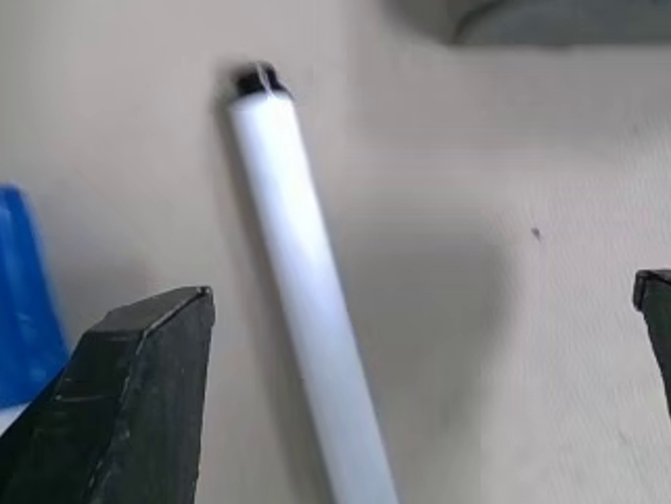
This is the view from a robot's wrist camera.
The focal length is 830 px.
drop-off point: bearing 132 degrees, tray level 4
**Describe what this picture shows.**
A long white rod with a black end lies on a pale surface between two dark gripper fingers, with part of a blue object at the left and a grey object at the top right.

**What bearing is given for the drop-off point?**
132 degrees

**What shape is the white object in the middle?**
A long, thin rod

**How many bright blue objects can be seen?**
There is one bright blue object.

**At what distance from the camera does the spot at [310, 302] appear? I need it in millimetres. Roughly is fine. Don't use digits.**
one hundred twenty-five millimetres

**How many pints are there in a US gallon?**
8 pints

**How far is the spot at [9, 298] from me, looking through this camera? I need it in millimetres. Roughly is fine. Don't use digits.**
one hundred nineteen millimetres

